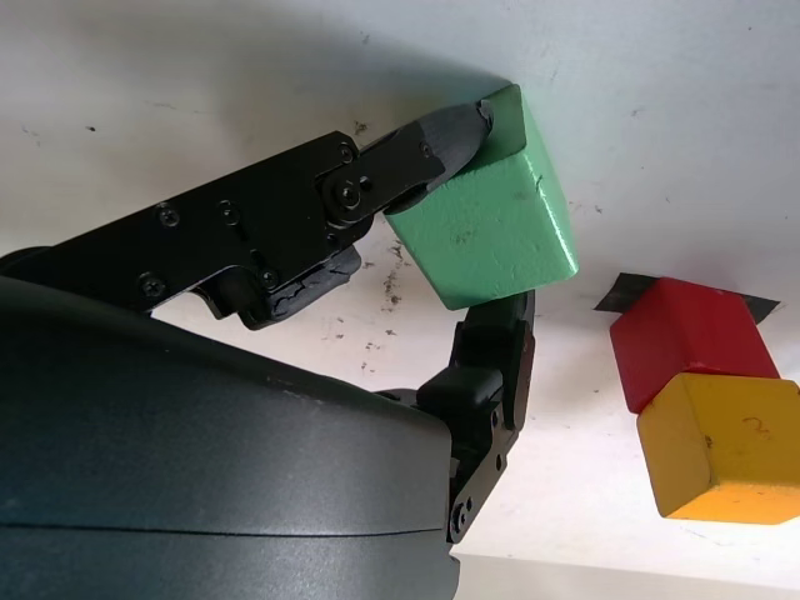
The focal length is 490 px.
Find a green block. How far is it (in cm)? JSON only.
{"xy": [488, 238], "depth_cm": 15.3}
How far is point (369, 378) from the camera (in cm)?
31.2
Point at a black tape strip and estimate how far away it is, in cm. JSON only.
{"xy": [629, 286], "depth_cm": 23.5}
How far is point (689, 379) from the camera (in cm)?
19.8
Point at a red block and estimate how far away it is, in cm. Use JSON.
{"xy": [684, 325], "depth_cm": 21.1}
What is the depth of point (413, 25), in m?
0.148
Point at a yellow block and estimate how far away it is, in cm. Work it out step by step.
Location: (718, 434)
Endpoints: (718, 375), (718, 520)
Apparent size = 520 − 375 = 145 px
Actual size ≈ 5.8 cm
Distance = focal length × actual size ÷ apparent size = 490 × 5.8 ÷ 145 = 19.6 cm
